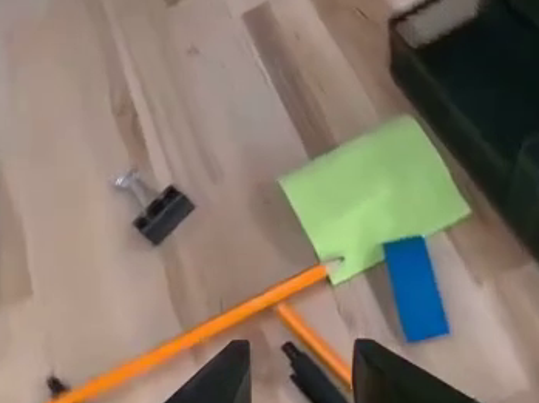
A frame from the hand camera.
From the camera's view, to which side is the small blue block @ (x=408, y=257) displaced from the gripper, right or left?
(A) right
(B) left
(A)
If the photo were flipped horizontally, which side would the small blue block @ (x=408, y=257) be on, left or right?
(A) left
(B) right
(A)
